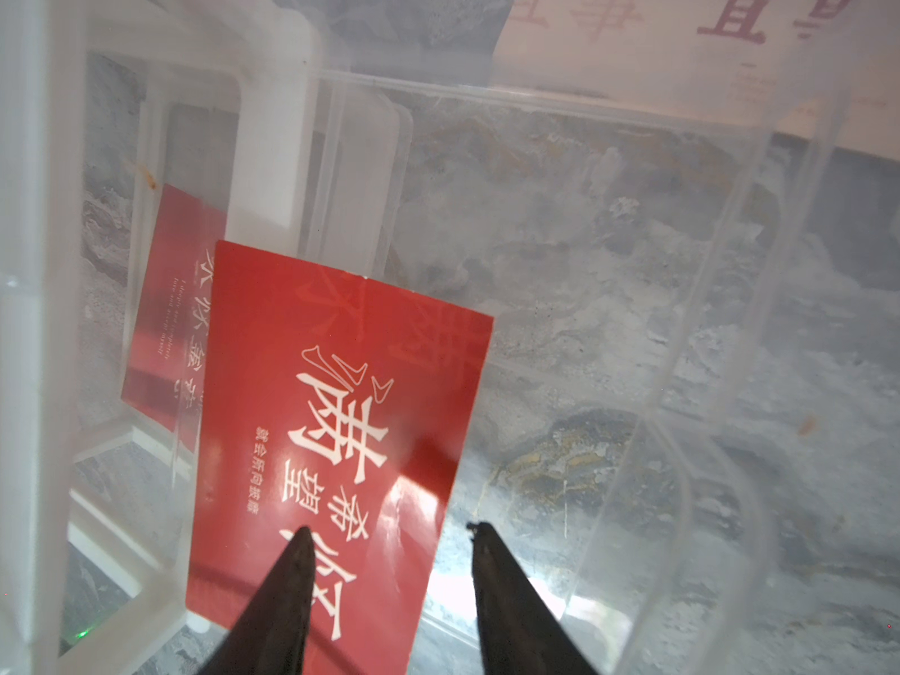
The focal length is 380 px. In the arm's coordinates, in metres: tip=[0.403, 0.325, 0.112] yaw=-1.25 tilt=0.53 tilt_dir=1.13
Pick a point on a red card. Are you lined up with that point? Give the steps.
Red card: at (342, 378)
Going straight down, the gripper lands at: (410, 531)
Offset right in the picture ≈ -0.021 m
Offset up in the picture ≈ 0.038 m
Picture right, in the arm's axes = (cos(yaw), sin(yaw)) = (cos(-1.25), sin(-1.25)) = (0.315, -0.949)
Picture up, in the arm's axes = (-sin(yaw), cos(yaw)) = (0.949, 0.315)
Move = offset right * picture right + offset up * picture up = -0.021 * (0.315, -0.949) + 0.038 * (0.949, 0.315) = (0.029, 0.032) m
Goal = tip + move = (0.403, 0.325) + (0.029, 0.032) = (0.432, 0.357) m
Distance to move = sqrt(0.029^2 + 0.032^2) = 0.043 m
Lined up (within 0.02 m)? 0.043 >= 0.02, so no
